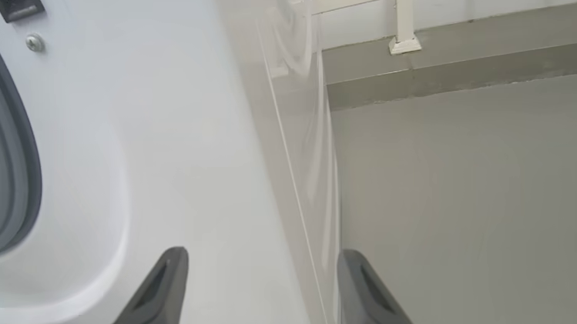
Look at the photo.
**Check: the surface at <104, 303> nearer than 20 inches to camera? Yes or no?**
Yes.

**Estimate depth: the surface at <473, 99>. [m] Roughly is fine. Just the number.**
0.89

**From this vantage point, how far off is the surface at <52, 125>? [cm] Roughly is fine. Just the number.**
20

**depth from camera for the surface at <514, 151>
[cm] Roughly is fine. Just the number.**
72

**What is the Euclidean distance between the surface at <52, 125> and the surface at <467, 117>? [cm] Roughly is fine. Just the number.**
81

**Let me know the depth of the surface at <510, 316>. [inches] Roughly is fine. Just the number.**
18

